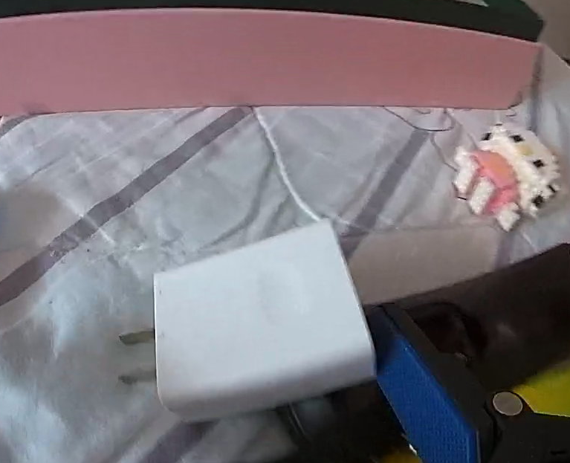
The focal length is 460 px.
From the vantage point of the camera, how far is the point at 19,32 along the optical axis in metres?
0.129

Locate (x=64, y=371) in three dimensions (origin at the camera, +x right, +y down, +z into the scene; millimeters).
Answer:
(-56, 39, 108)

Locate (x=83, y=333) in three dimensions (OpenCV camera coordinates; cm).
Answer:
(-5.4, 3.0, 11.6)

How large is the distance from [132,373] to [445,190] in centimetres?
14.1

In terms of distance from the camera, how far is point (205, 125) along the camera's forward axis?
0.175 m

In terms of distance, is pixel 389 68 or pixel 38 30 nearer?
pixel 38 30

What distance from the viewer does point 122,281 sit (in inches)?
5.05

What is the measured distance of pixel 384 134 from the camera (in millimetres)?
197

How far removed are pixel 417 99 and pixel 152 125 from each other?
0.129m

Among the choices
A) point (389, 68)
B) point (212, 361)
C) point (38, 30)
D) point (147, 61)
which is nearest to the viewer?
point (212, 361)

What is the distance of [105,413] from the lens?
0.346ft

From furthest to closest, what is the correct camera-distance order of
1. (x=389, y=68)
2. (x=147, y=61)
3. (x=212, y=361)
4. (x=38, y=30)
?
(x=389, y=68)
(x=147, y=61)
(x=38, y=30)
(x=212, y=361)

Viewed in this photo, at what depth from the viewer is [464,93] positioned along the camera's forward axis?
219 mm

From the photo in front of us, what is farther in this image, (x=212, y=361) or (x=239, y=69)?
(x=239, y=69)

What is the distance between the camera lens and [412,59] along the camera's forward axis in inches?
7.54

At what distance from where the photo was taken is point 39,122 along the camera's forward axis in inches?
6.12

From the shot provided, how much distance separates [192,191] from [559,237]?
0.540 ft

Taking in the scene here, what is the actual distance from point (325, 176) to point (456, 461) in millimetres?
121

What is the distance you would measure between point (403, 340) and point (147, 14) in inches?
5.15

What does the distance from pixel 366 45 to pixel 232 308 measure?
12.8 centimetres

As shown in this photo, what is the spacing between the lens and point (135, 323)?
12.2 centimetres

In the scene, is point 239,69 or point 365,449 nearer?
point 365,449

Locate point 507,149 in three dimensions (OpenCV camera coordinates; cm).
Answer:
(10.0, -3.1, 18.2)
